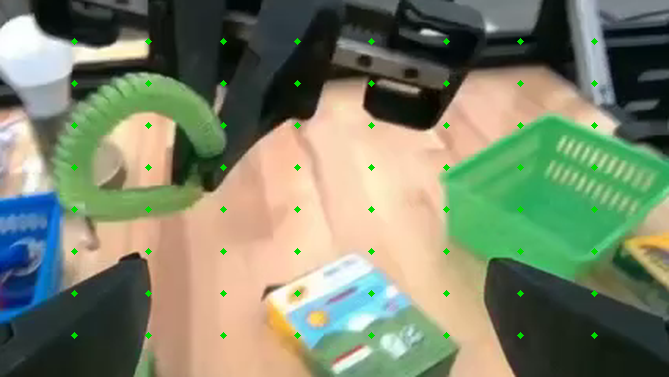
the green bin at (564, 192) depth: 0.457 m
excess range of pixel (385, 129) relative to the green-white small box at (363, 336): 0.240 m
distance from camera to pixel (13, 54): 0.352 m
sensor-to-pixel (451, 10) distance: 0.198 m
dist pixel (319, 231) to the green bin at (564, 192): 0.215 m
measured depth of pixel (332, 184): 0.462 m
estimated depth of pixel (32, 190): 0.411 m
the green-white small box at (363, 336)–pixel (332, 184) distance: 0.186 m
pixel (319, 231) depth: 0.411 m
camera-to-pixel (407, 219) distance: 0.428 m
